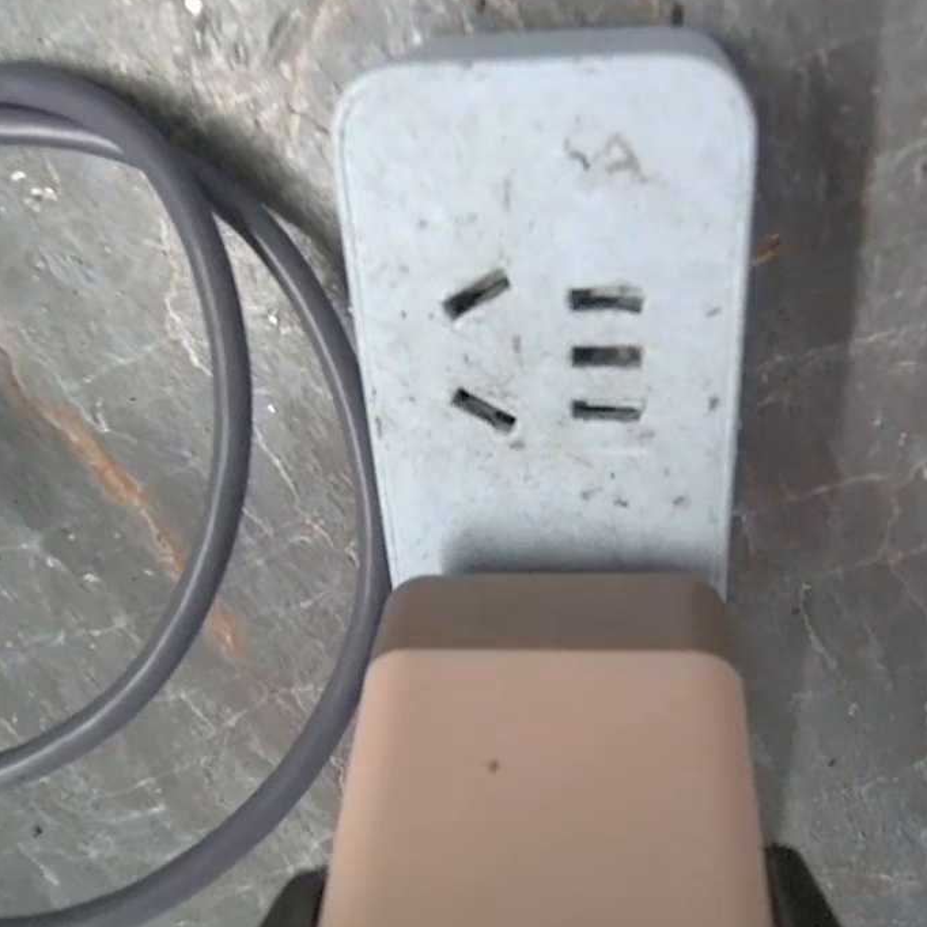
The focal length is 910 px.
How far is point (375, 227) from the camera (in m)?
0.099
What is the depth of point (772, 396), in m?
0.131
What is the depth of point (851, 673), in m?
0.153
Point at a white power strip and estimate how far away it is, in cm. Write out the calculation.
Position in the image: (544, 159)
Opposite edges: (352, 302), (743, 309)
Size in pixels = sqrt((743 - 352)^2 + (309 - 302)^2) = 391 px
True size ≈ 4.3 cm
Distance = focal length * true size / size in pixels = 910 * 4.3 / 391 = 10.0 cm
